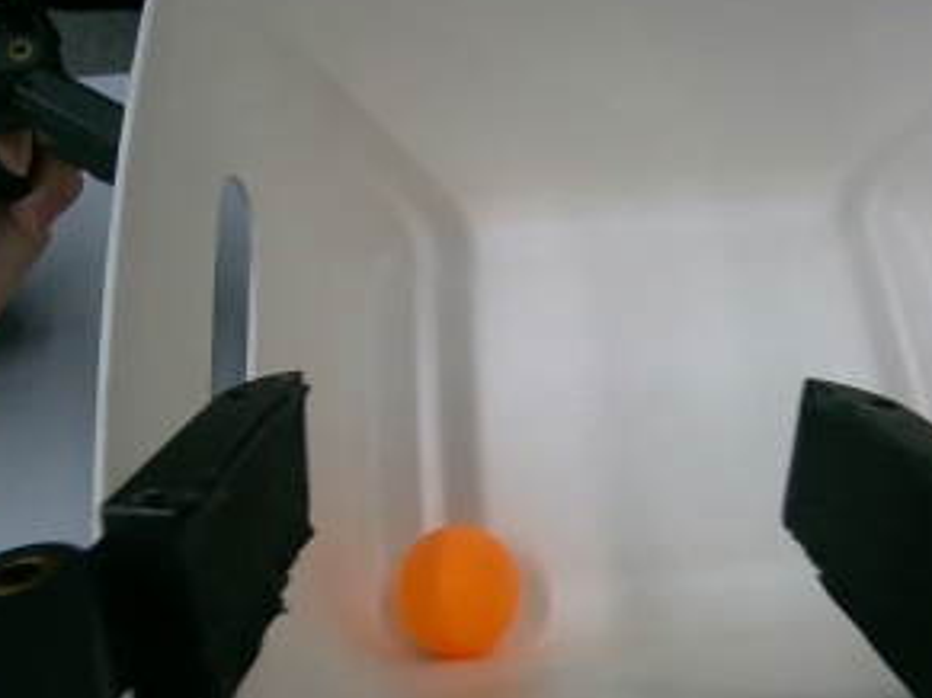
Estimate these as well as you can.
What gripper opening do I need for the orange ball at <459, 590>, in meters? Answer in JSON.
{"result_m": 0.045}
